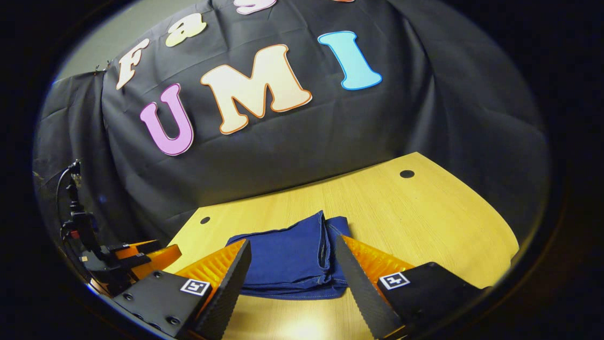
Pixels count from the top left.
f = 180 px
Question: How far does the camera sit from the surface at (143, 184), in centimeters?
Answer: In this image, the depth of the surface at (143, 184) is roughly 65.8 centimeters.

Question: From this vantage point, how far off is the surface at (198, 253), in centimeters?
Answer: The distance between the lens and the surface at (198, 253) is 47.5 centimeters.

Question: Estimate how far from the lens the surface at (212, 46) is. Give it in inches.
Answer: The camera sees the surface at (212, 46) at a depth of 17.3 inches.

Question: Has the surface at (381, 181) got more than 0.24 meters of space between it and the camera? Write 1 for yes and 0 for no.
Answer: 1

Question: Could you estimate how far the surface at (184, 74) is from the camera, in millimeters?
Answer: Seen from the camera, the surface at (184, 74) lies at a depth of 472 millimeters.

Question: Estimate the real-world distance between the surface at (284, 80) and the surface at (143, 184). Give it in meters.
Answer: The vector from the surface at (284, 80) to the surface at (143, 184) has a length of 0.957 meters.

